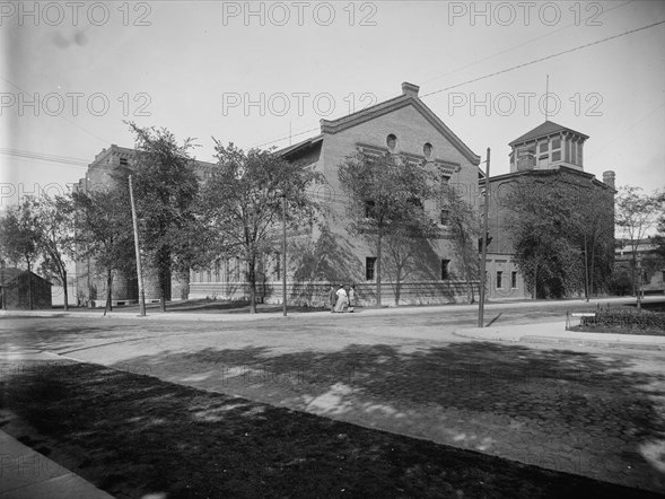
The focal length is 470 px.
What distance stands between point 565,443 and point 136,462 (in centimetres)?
444

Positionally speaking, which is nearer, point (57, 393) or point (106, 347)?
point (57, 393)

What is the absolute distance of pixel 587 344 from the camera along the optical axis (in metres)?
13.3

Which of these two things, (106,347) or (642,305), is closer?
(106,347)

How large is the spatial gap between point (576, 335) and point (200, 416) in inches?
483

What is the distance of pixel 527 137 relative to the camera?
5566cm

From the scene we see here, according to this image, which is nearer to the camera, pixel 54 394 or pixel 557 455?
pixel 557 455

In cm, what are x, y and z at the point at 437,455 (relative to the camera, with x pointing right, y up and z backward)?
(104, -203, -462)

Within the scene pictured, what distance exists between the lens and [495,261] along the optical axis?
142 ft

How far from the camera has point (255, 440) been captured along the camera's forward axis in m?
5.07

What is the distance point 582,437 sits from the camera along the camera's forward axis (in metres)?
5.25

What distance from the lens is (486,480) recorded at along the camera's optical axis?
4.03m

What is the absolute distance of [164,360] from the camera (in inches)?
420

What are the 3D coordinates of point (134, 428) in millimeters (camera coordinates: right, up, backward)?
(-2333, -2113, -5534)

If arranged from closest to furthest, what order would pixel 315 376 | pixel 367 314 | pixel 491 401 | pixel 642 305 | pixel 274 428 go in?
pixel 274 428 → pixel 491 401 → pixel 315 376 → pixel 367 314 → pixel 642 305

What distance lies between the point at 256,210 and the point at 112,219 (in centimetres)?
1097

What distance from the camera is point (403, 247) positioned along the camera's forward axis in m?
35.2

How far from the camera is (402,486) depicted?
12.8 feet

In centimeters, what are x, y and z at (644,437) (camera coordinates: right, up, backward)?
(349, -211, -525)

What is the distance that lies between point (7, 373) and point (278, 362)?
5.29 meters

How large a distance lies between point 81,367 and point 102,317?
62.3ft

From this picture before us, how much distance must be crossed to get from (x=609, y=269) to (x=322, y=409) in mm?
54736

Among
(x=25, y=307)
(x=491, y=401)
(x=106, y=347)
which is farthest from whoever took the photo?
(x=25, y=307)
